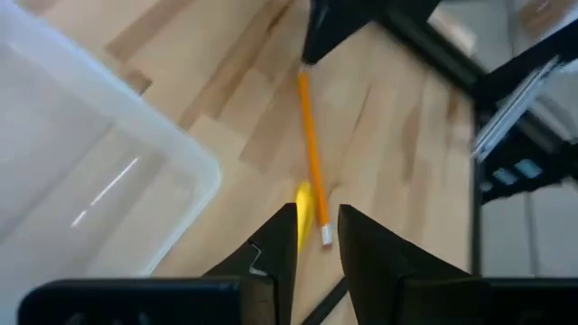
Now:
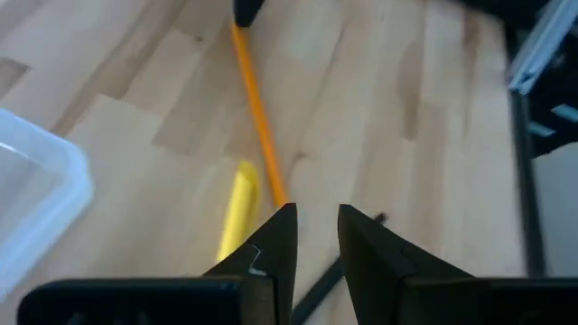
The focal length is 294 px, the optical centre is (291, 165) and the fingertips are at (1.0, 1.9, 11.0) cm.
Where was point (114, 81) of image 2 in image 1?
[212, 104]
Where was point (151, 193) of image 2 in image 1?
[238, 199]
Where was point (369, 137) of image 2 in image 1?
[381, 177]
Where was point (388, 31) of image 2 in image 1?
[399, 95]
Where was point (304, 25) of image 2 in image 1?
[344, 81]
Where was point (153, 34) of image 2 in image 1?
[238, 70]
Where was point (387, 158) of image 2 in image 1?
[391, 195]
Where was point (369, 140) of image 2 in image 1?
[381, 179]
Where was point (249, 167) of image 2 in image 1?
[304, 188]
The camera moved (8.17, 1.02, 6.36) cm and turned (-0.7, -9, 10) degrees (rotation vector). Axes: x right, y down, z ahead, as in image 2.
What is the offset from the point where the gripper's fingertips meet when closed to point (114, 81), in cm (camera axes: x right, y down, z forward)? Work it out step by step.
Same point in image 1: (212, 104)
Lens distortion: small
Corrected for the turn = (212, 104) rotated by (0.7, 9, -10) degrees = (250, 113)
Disparity in x = 250 - 114 = 136 px
Pixels from centre = 250 - 291 = -41 px
Depth = (focal length * move right - pixels from centre * move ahead) / disparity = (294 * 8.17 - (-41) * 6.36) / 136 = (2401.98 - (-260.76)) / 136 = 2662.74 / 136 = 19.6 cm
Right of the camera: about -12.0 cm
Down from the camera: about -5.6 cm
From the fingertips = (right, down, depth) - fingertips = (-12.0, -5.6, 19.6) - (1.0, 1.9, 11.0) = (-13.0, -7.5, 8.6) cm
If I closed now, would that point be between the fingertips? no
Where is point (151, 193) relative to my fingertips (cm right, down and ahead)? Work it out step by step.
Same point in image 1: (238, 199)
Lens distortion: small
Corrected for the turn = (238, 199) rotated by (0.7, 9, -10) degrees = (291, 199)
Disparity in x = 291 - 151 = 140 px
Pixels from centre = 291 - 291 = 0 px
Depth = (focal length * move right - pixels from centre * move ahead) / disparity = (294 * 8.17 - 0 * 6.36) / 140 = (2401.98 - 0) / 140 = 2401.98 / 140 = 17.2 cm
Right of the camera = (x - centre x) * depth / focal length = (151 - 291) * 17.2 / 294 = -8.2 cm
Down from the camera = (y - centre y) * depth / focal length = (193 - 165) * 17.2 / 294 = 1.6 cm
From the fingertips = (right, down, depth) - fingertips = (-8.2, 1.6, 17.2) - (1.0, 1.9, 11.0) = (-9.2, -0.3, 6.2) cm
If I closed now, would that point be between the fingertips? no
